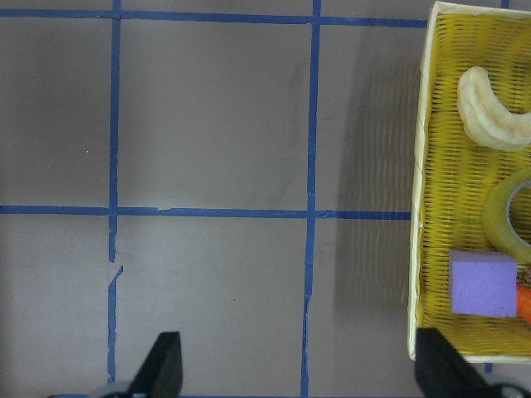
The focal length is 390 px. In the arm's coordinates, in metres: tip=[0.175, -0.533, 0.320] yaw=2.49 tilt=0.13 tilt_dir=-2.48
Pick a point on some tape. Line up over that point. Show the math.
Tape: pixel (499, 230)
Going straight down, the gripper lands at: (271, 252)
Offset right in the picture ≈ 0.250 m
Offset up in the picture ≈ 0.026 m
Picture right, in the arm's axes = (cos(yaw), sin(yaw)) = (cos(2.49), sin(2.49)) = (-0.795, 0.606)
Picture up, in the arm's axes = (-sin(yaw), cos(yaw)) = (-0.606, -0.795)
Move = offset right × picture right + offset up × picture up = 0.250 × (-0.795, 0.606) + 0.026 × (-0.606, -0.795) = (-0.215, 0.131) m
Target = tip + move = (0.175, -0.533) + (-0.215, 0.131) = (-0.040, -0.402) m
Distance to move = √((-0.215)² + 0.131²) = 0.252 m
Lined up already (within 0.02 m)? 0.252 ≥ 0.02, so no
